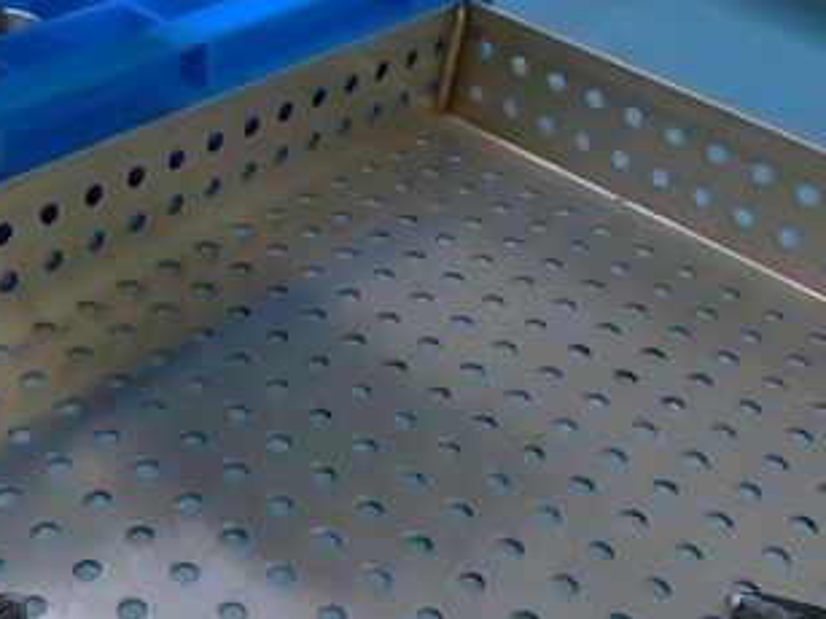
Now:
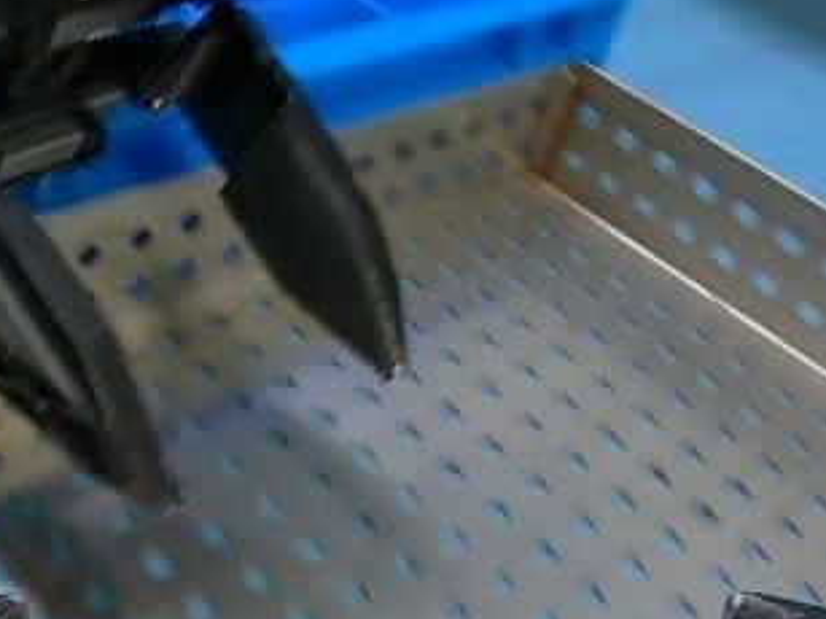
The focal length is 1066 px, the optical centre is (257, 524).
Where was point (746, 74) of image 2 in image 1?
[627, 1]
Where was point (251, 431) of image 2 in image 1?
[216, 356]
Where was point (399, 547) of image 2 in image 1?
[359, 434]
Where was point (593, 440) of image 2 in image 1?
[522, 337]
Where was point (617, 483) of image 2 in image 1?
[545, 361]
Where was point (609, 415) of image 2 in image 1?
[532, 306]
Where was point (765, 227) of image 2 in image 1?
[652, 126]
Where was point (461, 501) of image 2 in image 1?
[409, 391]
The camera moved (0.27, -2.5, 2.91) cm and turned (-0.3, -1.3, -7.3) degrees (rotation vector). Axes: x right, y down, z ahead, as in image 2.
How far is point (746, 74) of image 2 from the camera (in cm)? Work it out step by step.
In image 1: (627, 1)
Lens distortion: too large to triangulate
Depth by eye ~ 40.3 cm
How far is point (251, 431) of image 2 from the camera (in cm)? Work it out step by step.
In image 1: (216, 356)
Lens distortion: small
Without the rotation = (216, 356) rotated by (0.3, 1.3, 7.3) degrees = (262, 348)
Shift in y = 348 - 431 = -83 px
Pixels from centre = 348 - 524 = -176 px
Depth = (focal length * move down - pixels from centre * move ahead) / shift = (1066 * (-2.5) - (-176) * 2.91) / (-83) = (-2665 - (-512.16)) / (-83) = -2152.84 / (-83) = 25.9 cm
